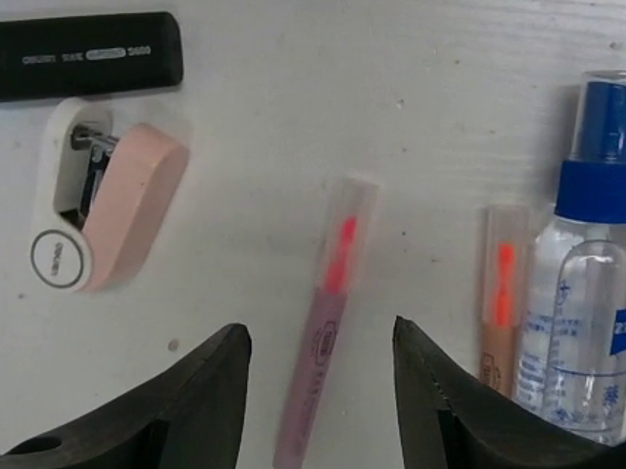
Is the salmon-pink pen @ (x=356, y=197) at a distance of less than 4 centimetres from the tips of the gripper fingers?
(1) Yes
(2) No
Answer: 2
